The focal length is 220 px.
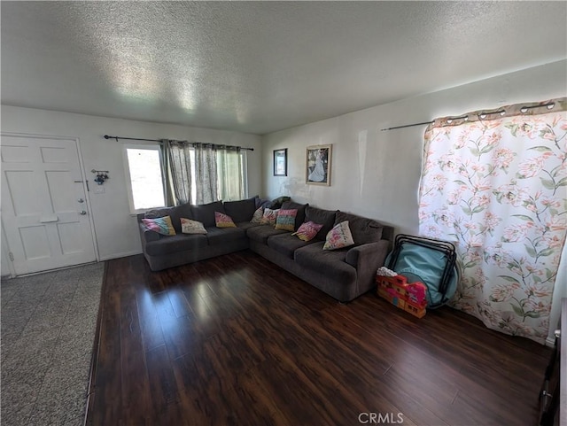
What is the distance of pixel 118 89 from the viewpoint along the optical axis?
2264 mm

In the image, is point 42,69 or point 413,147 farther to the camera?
point 413,147

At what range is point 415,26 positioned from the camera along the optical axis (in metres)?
1.29

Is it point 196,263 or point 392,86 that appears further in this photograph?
point 196,263

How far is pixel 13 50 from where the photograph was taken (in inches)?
59.4

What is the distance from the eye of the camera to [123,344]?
188 cm

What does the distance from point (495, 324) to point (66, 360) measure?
3.78m

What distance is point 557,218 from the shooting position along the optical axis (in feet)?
5.61

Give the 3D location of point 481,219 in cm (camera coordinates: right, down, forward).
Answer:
(193, 6, 209)

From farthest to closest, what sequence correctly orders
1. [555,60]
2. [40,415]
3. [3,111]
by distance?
[3,111] > [555,60] > [40,415]

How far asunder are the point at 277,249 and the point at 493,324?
2472 millimetres

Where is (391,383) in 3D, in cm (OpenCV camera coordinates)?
(76, 121, 152)

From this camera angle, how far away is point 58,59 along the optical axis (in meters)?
1.65

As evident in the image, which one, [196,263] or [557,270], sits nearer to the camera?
[557,270]

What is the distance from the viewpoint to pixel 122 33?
4.35ft

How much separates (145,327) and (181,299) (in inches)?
18.5

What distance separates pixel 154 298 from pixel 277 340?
1612mm

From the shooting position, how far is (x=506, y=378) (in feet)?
5.11

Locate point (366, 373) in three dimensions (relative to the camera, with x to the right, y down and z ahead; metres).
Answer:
(0.62, 1.19, 1.60)

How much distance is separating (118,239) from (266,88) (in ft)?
11.6

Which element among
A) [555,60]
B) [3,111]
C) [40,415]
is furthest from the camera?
[3,111]

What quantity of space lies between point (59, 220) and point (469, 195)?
17.6 ft

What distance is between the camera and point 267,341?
1.91m
